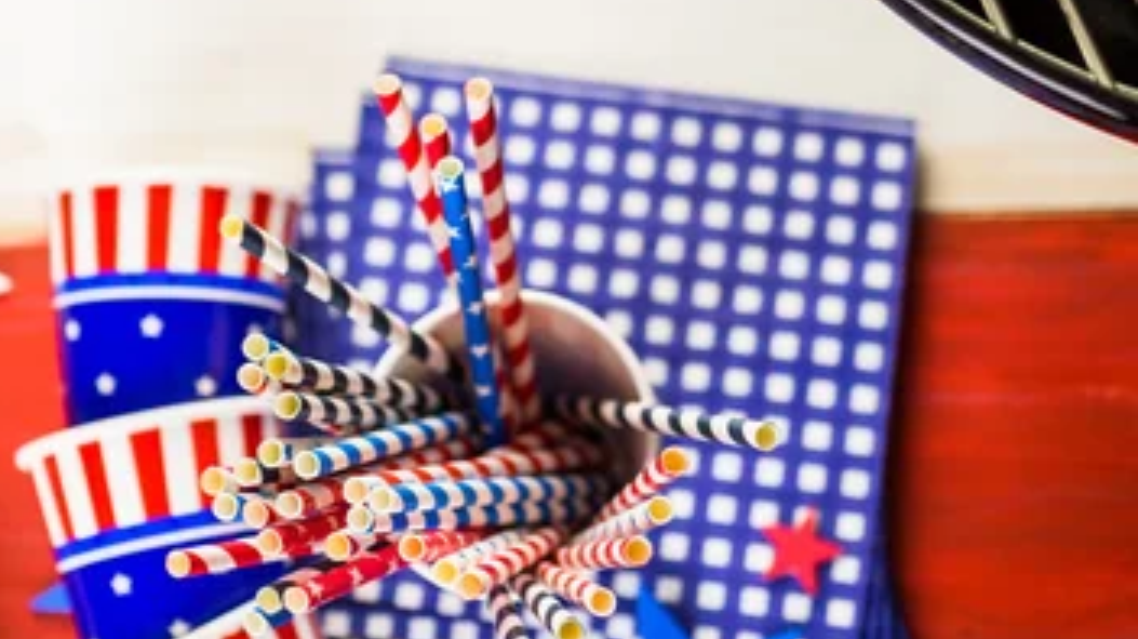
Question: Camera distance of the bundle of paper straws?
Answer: ~32.6 inches

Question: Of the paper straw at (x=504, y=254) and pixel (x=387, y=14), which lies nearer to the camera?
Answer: The paper straw at (x=504, y=254)

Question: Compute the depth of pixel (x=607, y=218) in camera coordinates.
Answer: ~35.4 inches

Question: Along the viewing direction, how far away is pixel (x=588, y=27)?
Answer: ~36.1 inches

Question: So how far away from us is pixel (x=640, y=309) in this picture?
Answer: ~35.2 inches

